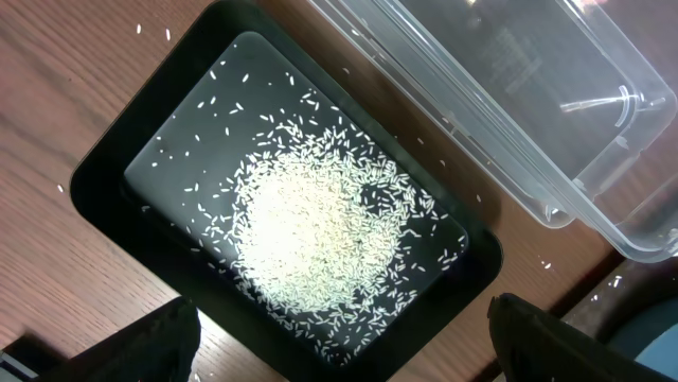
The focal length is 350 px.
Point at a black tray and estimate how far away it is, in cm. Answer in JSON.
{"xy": [109, 195], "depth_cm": 26.1}
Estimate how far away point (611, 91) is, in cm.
26.4
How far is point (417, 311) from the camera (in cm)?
29.0
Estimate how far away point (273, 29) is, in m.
0.240
